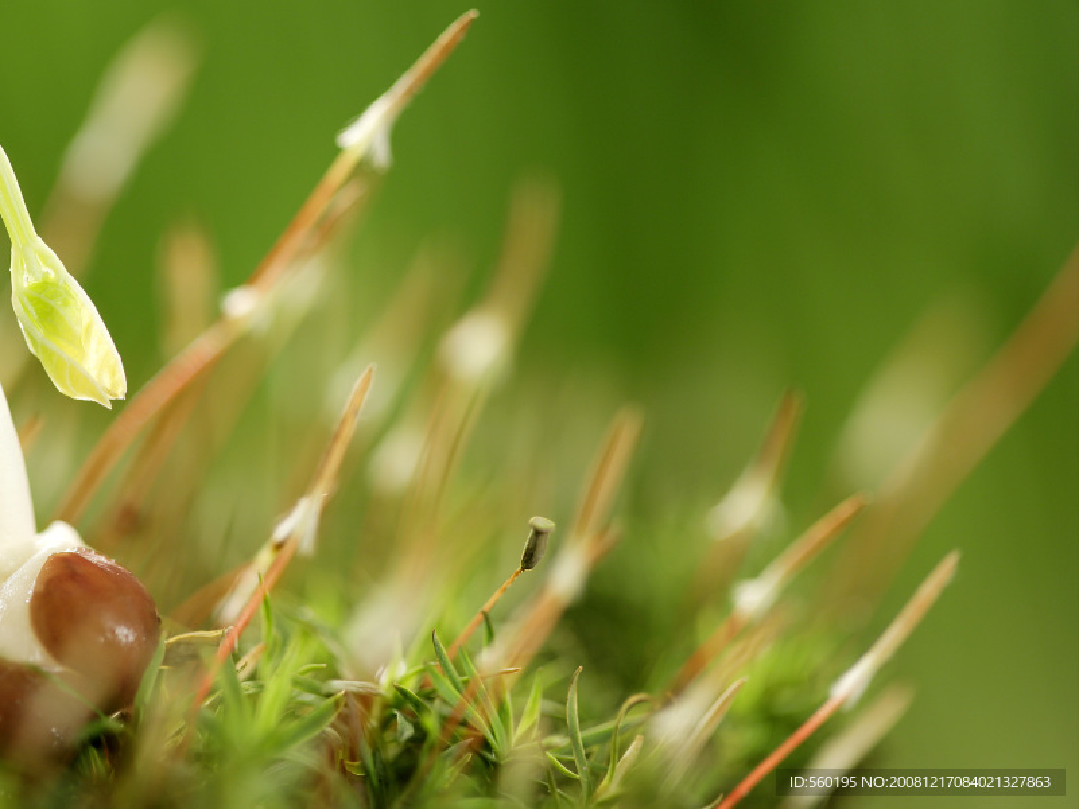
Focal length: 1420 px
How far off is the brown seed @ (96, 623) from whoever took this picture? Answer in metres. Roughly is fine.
0.09
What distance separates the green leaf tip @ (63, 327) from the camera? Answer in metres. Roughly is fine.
0.10
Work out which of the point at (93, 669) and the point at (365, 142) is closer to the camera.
point at (93, 669)
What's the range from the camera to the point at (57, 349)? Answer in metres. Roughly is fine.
0.10
